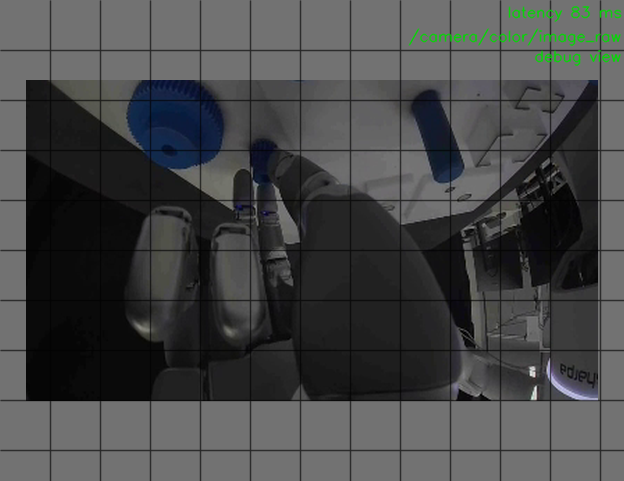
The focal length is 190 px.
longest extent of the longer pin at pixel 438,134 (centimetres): 4.0
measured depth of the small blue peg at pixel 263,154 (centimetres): 12.3
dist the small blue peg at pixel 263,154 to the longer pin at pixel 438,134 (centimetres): 10.6
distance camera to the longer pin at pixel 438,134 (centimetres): 7.2
